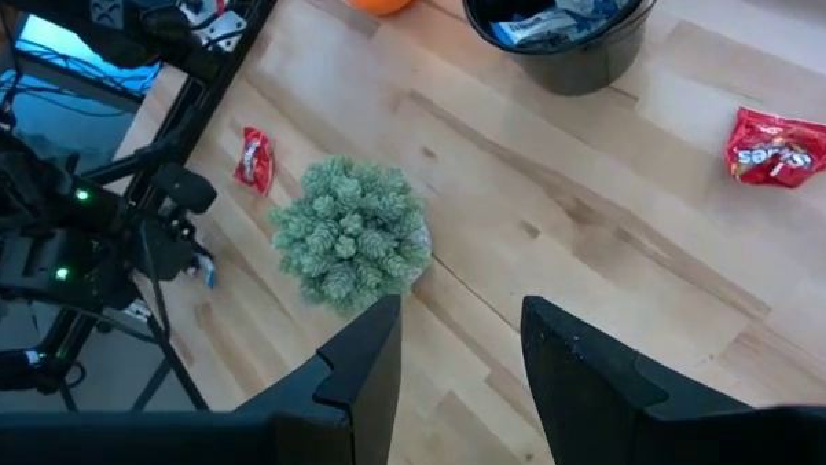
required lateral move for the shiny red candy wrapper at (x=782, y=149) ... right
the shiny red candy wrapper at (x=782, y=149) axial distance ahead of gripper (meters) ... 0.233
